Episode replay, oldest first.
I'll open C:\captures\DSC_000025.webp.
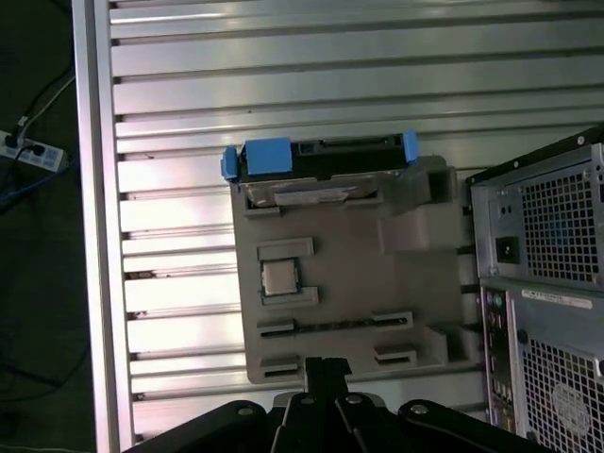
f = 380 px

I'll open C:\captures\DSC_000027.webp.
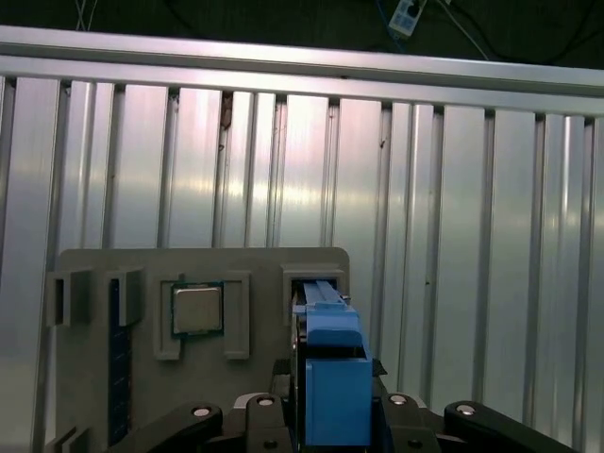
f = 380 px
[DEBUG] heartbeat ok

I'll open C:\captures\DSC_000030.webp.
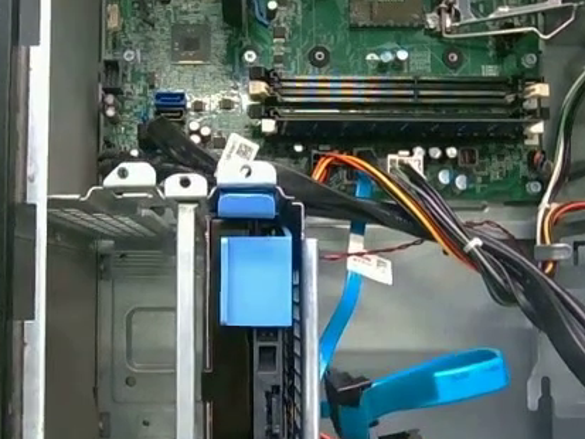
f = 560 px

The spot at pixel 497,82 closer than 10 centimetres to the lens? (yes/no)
No.
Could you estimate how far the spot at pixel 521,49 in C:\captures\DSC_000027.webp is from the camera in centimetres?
116.5 centimetres.
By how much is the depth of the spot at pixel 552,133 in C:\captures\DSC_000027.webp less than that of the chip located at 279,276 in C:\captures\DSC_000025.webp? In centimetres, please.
7.2 centimetres.
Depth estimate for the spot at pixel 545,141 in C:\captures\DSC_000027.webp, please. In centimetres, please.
28.6 centimetres.
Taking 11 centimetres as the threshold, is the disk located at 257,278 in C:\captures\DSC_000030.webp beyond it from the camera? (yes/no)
Yes.
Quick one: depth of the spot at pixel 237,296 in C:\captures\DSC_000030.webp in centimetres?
16.1 centimetres.
